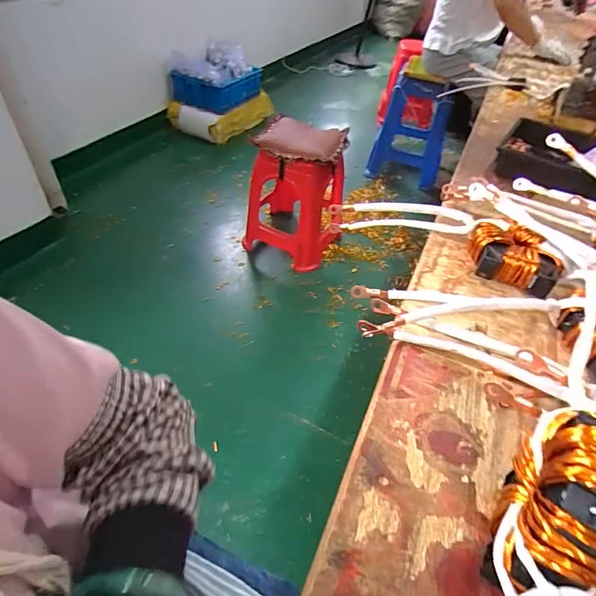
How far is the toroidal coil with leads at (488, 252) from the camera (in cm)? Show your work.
Edge pixels: (331, 206), (556, 283)
True size ~ 39.1 cm
Size in the image = sqrt((556 - 331)**2 + (283 - 206)**2) = 238 px
Focal length ~ 390 px
Distance from the camera = focal length * true size / size in the image = 390 * 39.1 / 238 = 64.1 cm
